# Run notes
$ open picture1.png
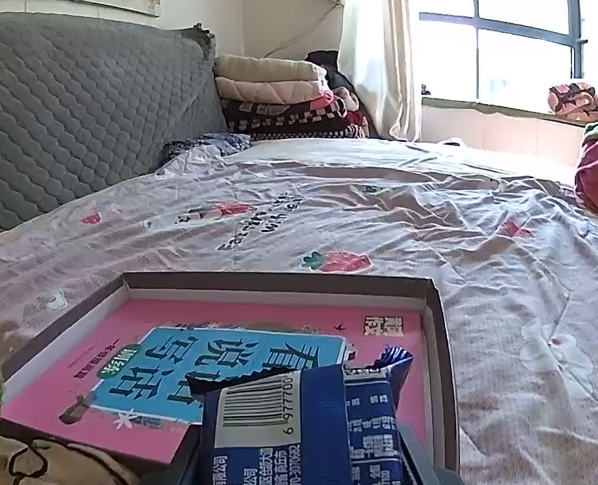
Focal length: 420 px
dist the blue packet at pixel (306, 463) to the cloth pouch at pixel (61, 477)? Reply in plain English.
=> In the real scene, the blue packet at pixel (306, 463) and the cloth pouch at pixel (61, 477) are separated by 114 millimeters, point to point.
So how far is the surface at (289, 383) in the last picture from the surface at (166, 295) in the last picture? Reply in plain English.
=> Measured point to point, the surface at (289, 383) in the last picture and the surface at (166, 295) in the last picture are 328 millimeters apart.
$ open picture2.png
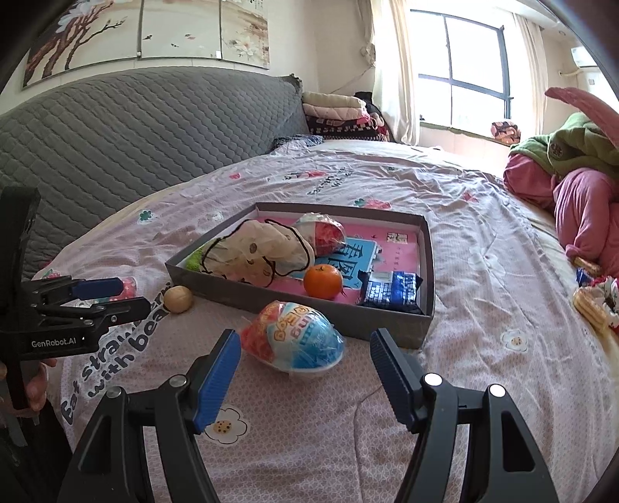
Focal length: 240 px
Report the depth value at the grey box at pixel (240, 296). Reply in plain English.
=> The grey box at pixel (240, 296) appears at a camera distance of 228 millimeters.
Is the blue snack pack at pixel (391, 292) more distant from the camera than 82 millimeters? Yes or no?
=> yes
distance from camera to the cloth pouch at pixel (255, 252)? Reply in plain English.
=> The depth of the cloth pouch at pixel (255, 252) is 209 millimeters.
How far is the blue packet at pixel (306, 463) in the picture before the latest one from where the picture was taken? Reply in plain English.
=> The distance between the lens and the blue packet at pixel (306, 463) in the picture before the latest one is 83 millimeters.
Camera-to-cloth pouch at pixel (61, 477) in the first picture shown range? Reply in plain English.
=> The cloth pouch at pixel (61, 477) in the first picture shown is at a depth of 127 millimeters.
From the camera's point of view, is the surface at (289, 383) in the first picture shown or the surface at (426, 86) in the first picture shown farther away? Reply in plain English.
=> When the surface at (426, 86) in the first picture shown and the surface at (289, 383) in the first picture shown are compared by camera distance, the farther is the surface at (426, 86) in the first picture shown.
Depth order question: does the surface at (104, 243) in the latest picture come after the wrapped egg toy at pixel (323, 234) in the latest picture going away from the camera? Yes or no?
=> yes
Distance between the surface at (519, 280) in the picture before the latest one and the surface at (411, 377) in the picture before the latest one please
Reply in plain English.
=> Going straight from the surface at (519, 280) in the picture before the latest one to the surface at (411, 377) in the picture before the latest one covers 230 millimeters.
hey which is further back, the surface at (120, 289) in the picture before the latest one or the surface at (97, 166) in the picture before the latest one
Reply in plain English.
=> Looking at the surface at (120, 289) in the picture before the latest one and the surface at (97, 166) in the picture before the latest one, the one further back is the surface at (97, 166) in the picture before the latest one.
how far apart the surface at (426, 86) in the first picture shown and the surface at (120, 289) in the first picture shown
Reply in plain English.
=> In the real scene, the surface at (426, 86) in the first picture shown and the surface at (120, 289) in the first picture shown are separated by 3135 millimeters, point to point.
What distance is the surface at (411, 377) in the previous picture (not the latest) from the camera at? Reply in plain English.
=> Looking through the camera, the surface at (411, 377) in the previous picture (not the latest) is about 257 millimeters away.
